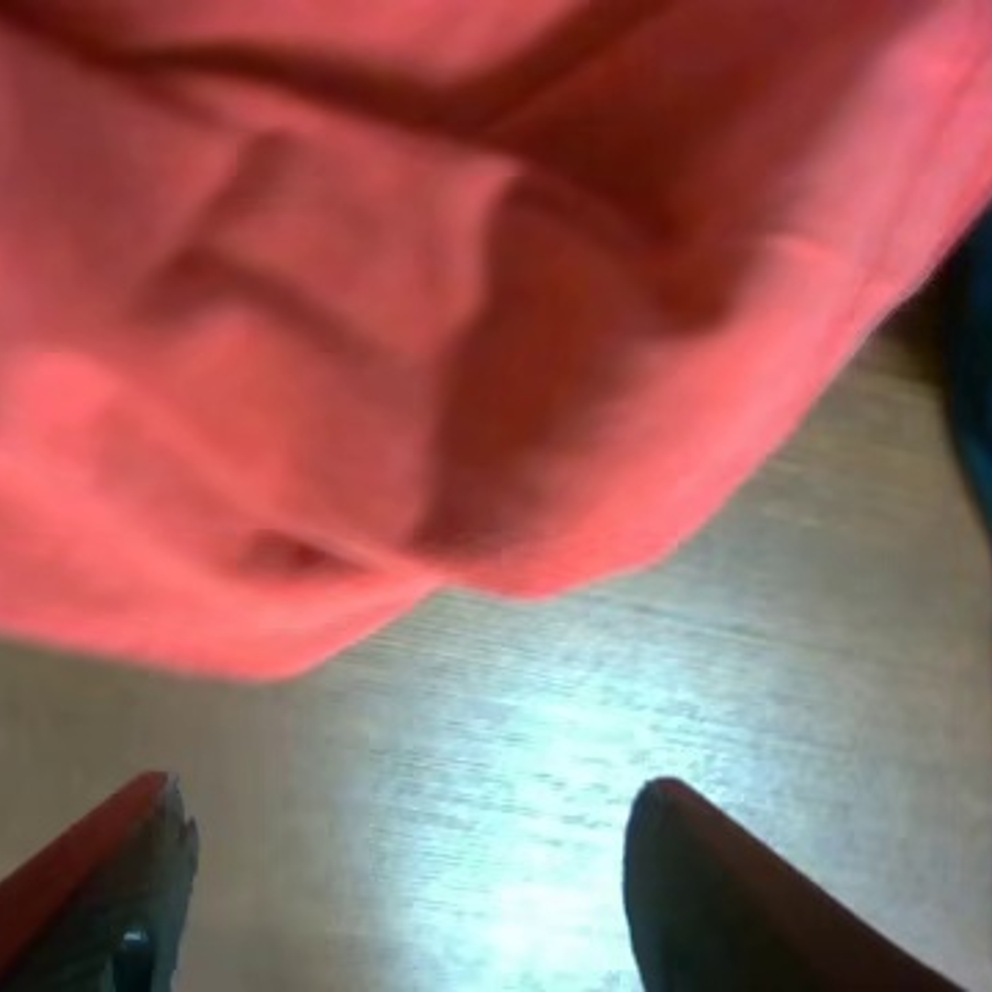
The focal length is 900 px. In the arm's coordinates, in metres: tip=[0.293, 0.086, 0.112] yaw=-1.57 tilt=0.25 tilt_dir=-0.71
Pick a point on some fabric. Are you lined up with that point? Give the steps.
Fabric: pixel (122, 329)
Spot straight below the gripper: (332, 544)
Offset right in the picture: about -0.042 m
Offset up in the picture: about 0.045 m
Picture right, in the arm's axes = (cos(yaw), sin(yaw)) = (cos(-1.57), sin(-1.57)) = (0.001, -1.000)
Picture up, in the arm's axes = (-sin(yaw), cos(yaw)) = (1.000, 0.001)
Move = offset right * picture right + offset up * picture up = -0.042 * (0.001, -1.000) + 0.045 * (1.000, 0.001) = (0.045, 0.042) m
Target = tip + move = (0.293, 0.086) + (0.045, 0.042) = (0.338, 0.128) m
Distance to move = sqrt(0.045^2 + 0.042^2) = 0.062 m
Lined up (within 0.02 m)? 0.062 >= 0.02, so no
